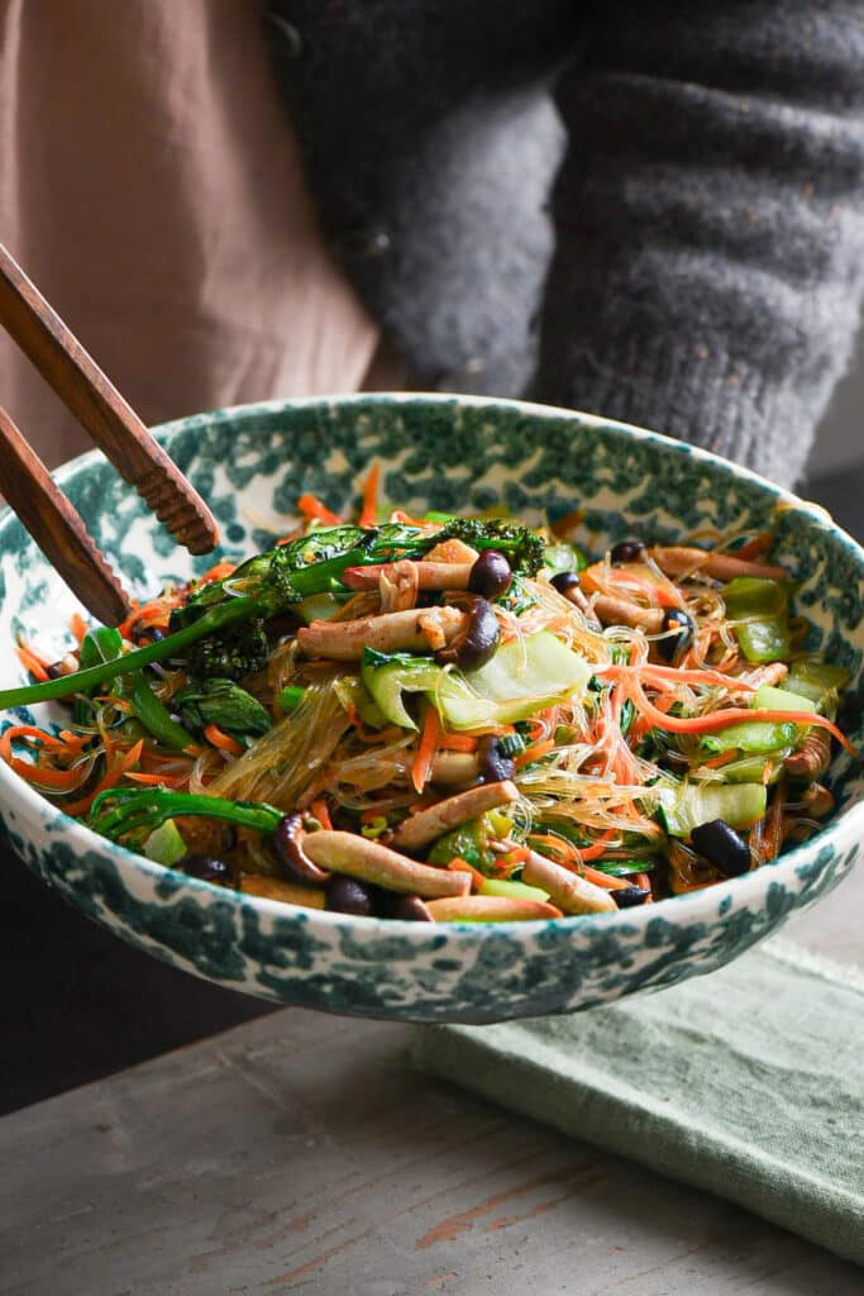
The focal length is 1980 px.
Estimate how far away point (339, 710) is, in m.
0.588
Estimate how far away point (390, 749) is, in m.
0.578
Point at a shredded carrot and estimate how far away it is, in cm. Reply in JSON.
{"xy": [425, 749], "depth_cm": 57.1}
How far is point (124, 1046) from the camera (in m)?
0.644
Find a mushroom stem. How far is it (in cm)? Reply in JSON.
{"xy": [381, 865], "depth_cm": 54.2}
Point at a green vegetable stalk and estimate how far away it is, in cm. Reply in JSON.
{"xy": [167, 806], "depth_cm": 56.5}
